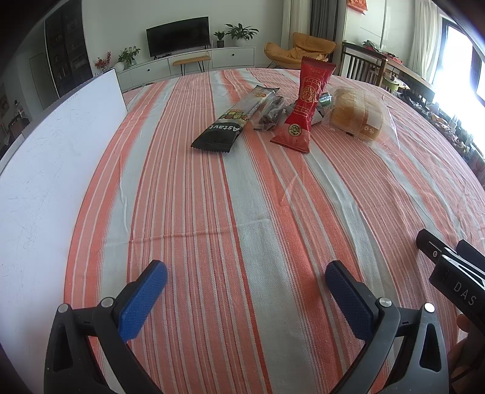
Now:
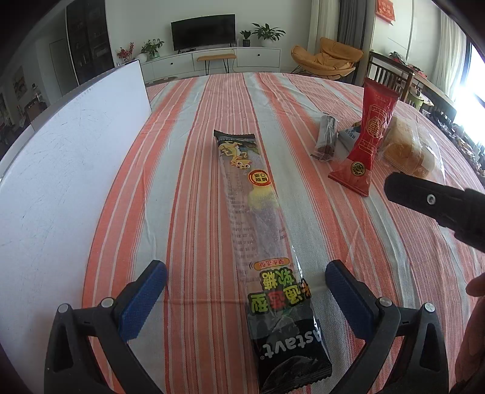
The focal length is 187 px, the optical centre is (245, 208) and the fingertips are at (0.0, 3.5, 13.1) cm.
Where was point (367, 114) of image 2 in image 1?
[301, 84]
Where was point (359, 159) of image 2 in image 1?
[294, 122]
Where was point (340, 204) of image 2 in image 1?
[279, 159]
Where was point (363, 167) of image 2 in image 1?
[299, 128]
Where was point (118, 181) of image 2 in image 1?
[100, 168]
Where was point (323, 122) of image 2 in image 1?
[268, 100]
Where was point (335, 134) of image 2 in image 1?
[280, 109]
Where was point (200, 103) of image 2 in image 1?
[168, 100]
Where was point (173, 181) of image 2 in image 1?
[142, 160]
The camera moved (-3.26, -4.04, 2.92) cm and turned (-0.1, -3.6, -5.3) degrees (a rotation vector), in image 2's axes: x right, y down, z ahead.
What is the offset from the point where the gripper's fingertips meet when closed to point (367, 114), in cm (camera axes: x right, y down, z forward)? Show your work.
Match in image 1: (301, 84)
Lens distortion: too large to triangulate
Depth by eye ~ 13.7 cm
Right of the camera ~ 11.9 cm
Down from the camera ~ -9.2 cm
Offset = (right, down, depth) - fingertips = (11.9, -9.2, 13.7) - (0.0, 3.5, 13.1) = (11.9, -12.7, 0.6) cm
Would closing now pinch that exact spot? no
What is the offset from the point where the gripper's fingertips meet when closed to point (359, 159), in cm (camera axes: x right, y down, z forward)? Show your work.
Match in image 1: (294, 122)
Lens distortion: too large to triangulate
Depth by eye ~ 14.3 cm
Right of the camera ~ 10.3 cm
Down from the camera ~ -4.4 cm
Offset = (right, down, depth) - fingertips = (10.3, -4.4, 14.3) - (0.0, 3.5, 13.1) = (10.3, -7.9, 1.2) cm
Would closing now pinch that exact spot? no
